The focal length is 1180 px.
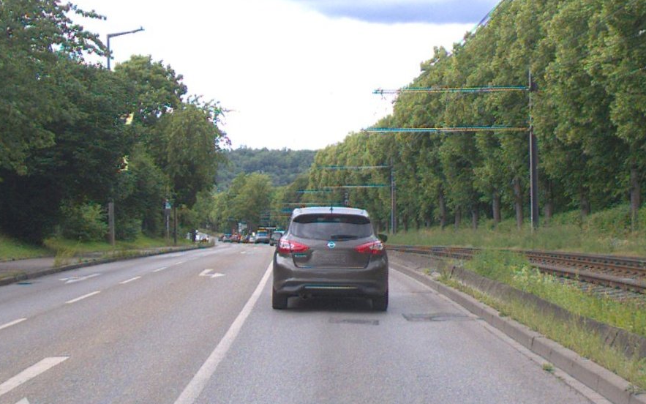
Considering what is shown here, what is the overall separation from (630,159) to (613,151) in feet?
8.67

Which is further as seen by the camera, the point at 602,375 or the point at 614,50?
the point at 614,50

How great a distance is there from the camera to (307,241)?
17.2 meters

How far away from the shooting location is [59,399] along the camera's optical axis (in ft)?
30.4

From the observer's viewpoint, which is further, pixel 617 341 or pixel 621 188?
pixel 621 188

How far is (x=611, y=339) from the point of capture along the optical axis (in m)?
11.8

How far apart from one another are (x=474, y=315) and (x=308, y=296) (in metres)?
2.44

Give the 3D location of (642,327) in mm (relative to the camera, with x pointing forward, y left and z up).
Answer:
(11107, -3029, -1132)

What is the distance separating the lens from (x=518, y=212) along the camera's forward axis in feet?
241

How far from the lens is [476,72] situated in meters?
72.2

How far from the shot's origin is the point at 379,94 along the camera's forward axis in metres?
61.2

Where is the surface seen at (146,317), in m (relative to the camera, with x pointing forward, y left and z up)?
(16.67, 2.47, -1.54)

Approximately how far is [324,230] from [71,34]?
16827 millimetres

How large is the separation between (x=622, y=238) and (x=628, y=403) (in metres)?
39.7

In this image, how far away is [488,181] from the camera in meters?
76.8

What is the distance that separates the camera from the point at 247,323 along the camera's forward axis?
15.5m

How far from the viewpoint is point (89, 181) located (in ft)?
153

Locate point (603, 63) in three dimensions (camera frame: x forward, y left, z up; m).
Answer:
(43.40, -10.43, 4.90)

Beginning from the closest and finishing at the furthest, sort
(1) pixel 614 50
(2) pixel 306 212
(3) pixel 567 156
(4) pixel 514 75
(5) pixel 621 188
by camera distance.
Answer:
(2) pixel 306 212 → (1) pixel 614 50 → (5) pixel 621 188 → (3) pixel 567 156 → (4) pixel 514 75

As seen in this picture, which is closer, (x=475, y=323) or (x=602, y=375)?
(x=602, y=375)

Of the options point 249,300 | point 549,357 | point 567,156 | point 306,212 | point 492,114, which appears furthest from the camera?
point 492,114

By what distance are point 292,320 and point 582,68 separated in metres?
33.9

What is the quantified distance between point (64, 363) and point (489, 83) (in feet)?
201
